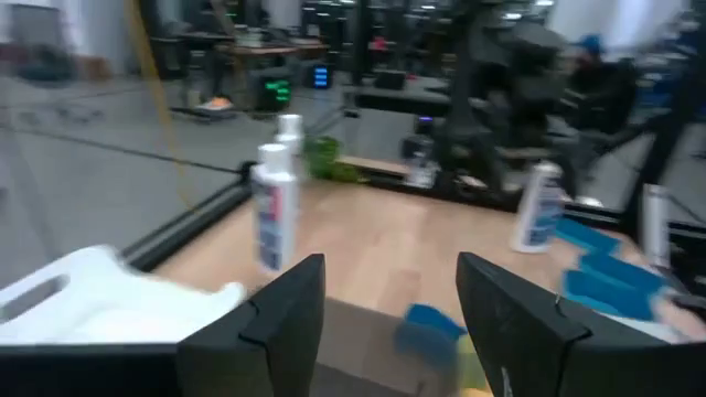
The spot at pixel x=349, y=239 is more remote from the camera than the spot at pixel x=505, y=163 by 15.4 cm.
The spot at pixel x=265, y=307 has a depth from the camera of 7.1 cm.
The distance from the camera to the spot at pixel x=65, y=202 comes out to 237.9 cm.
